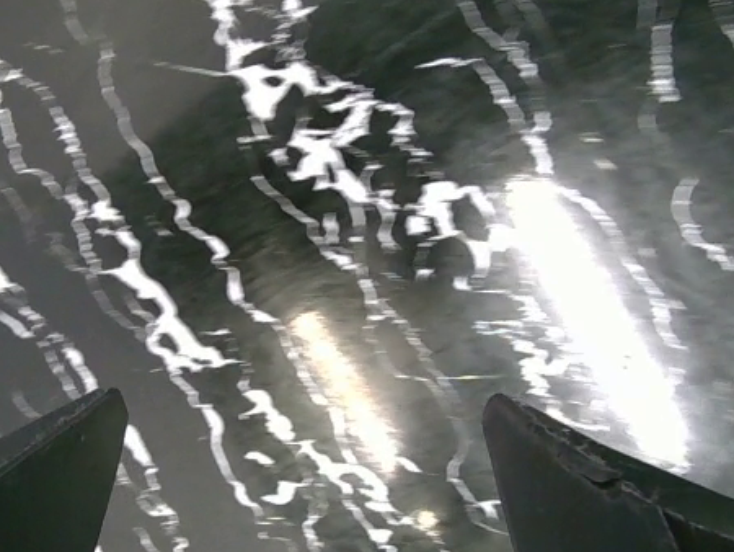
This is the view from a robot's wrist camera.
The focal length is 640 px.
Input: What depth would a depth sensor at the camera report for the spot at pixel (193, 131)? Tell me briefly.
Output: Roughly 26.6 cm.
Input: Next, the distance between the spot at pixel (406, 417) and the spot at pixel (105, 500). Tell me briefly.
Output: Somewhere around 16.9 cm.
Input: Need depth of the spot at pixel (475, 154) from the camera. Tell me briefly.
Output: The spot at pixel (475, 154) sits about 26.0 cm away.
Input: What's the depth to the spot at pixel (217, 149)? Tell me briefly.
Output: It's roughly 26.7 cm from the lens.
Input: What is the distance between the camera and the spot at pixel (46, 404)? Tell me briefly.
Output: About 29.5 cm.
Input: What distance is the spot at pixel (105, 500) from the camera at? Tell me briefly.
Output: I'd estimate 13.2 cm.
Input: Depth reading at the spot at pixel (406, 417)? Tell me briefly.
Output: It's 28.2 cm away.
